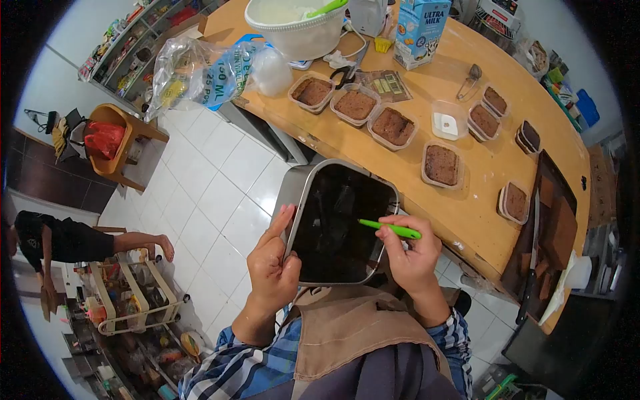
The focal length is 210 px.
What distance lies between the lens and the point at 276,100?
1.317 ft

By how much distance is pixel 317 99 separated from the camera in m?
0.346

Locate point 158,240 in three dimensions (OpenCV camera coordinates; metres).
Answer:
(-1.256, 0.303, 1.204)

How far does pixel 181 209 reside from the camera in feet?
4.100

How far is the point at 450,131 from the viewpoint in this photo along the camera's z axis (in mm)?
333

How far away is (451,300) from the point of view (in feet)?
1.584

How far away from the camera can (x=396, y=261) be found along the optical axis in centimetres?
22.7

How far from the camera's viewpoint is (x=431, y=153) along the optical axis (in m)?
0.294

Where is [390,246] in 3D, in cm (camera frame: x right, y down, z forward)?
(8.4, 5.4, 23.1)

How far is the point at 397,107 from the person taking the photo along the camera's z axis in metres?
0.327

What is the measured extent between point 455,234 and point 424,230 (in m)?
0.167

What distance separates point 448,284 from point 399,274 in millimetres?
990

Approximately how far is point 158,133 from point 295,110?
181.0 cm

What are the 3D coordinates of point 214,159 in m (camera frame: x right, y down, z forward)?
(-0.747, -0.297, 1.287)

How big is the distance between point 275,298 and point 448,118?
0.441 m

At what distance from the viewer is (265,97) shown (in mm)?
407

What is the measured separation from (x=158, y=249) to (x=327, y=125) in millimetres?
1601
